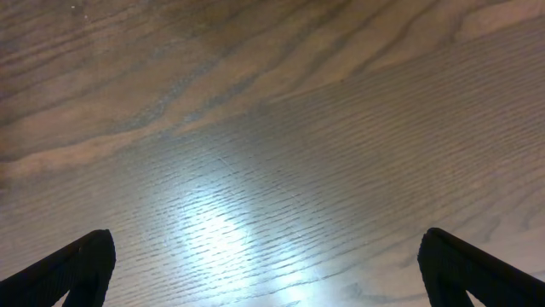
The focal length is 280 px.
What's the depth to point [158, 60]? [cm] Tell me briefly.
Around 19.6cm.
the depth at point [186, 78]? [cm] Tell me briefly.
It's 19.9cm away.
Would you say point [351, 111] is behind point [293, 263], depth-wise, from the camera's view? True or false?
False
